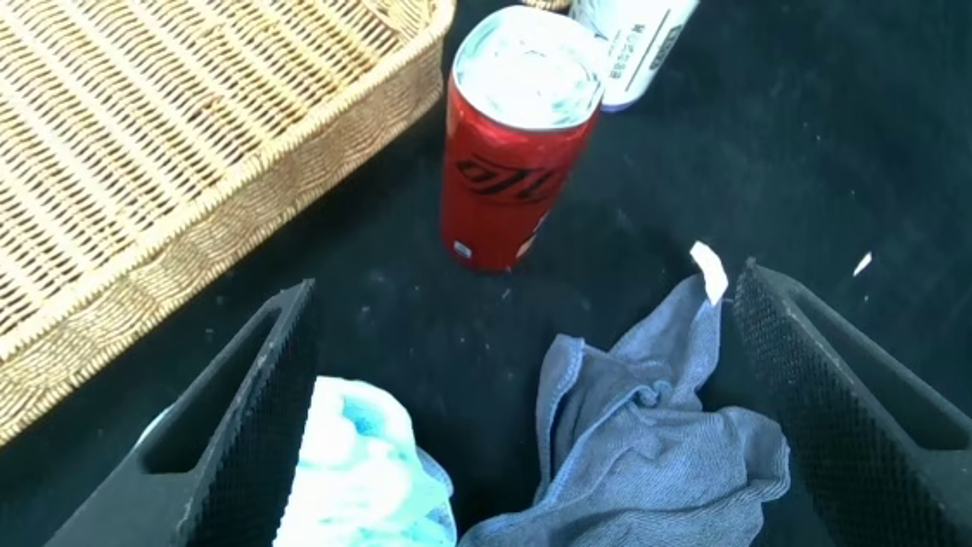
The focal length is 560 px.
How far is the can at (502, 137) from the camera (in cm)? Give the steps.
Physical size ≈ 5.2 cm
Opposite edges: (446, 135), (584, 141)
Size in the image = √((584 - 446)² + (141 - 135)²) = 138 px
Depth = focal length · physical size / size in the image = 560 · 5.2 / 138 = 21.1 cm
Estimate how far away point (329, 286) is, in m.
0.313
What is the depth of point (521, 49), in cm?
19.7
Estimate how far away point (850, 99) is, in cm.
39.3
